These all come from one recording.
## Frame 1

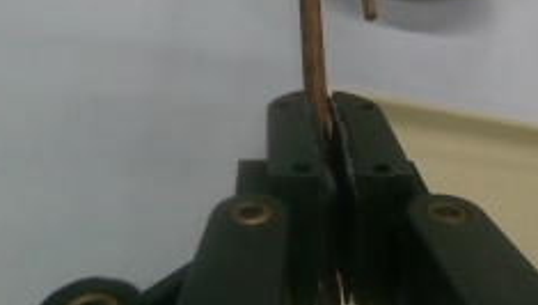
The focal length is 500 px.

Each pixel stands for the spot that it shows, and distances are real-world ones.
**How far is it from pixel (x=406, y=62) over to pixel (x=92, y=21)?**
About 0.145 meters

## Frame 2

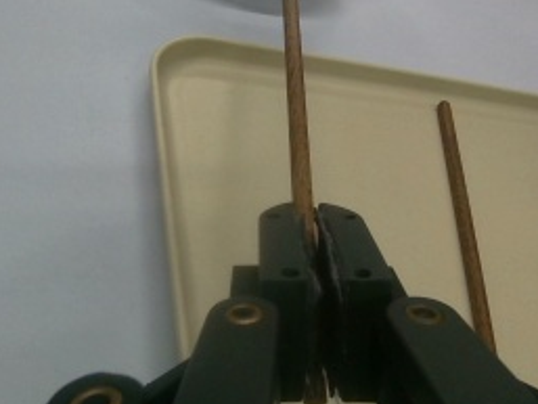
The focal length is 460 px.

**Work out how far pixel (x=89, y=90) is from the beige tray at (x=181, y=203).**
About 0.073 meters

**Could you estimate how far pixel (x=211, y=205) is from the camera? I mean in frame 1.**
About 0.167 meters

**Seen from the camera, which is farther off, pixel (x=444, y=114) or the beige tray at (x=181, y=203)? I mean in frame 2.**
Pixel (x=444, y=114)

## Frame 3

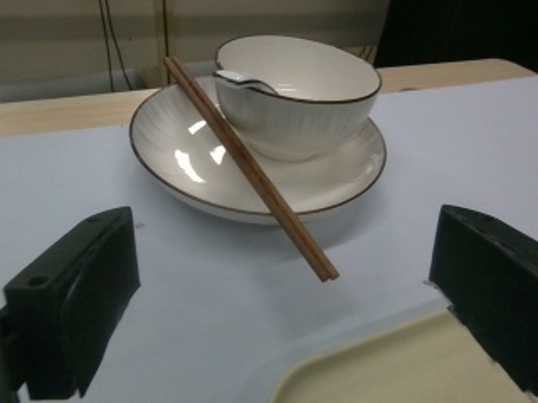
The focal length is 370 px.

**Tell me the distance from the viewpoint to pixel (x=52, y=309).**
About 0.059 meters

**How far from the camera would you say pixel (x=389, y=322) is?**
About 0.196 meters

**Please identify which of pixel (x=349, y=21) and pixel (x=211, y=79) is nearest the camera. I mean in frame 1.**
Pixel (x=211, y=79)

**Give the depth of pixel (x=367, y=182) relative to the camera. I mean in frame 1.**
About 0.079 meters

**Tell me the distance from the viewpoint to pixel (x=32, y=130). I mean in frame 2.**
About 0.179 meters

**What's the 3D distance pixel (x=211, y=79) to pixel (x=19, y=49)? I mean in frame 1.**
About 0.070 meters

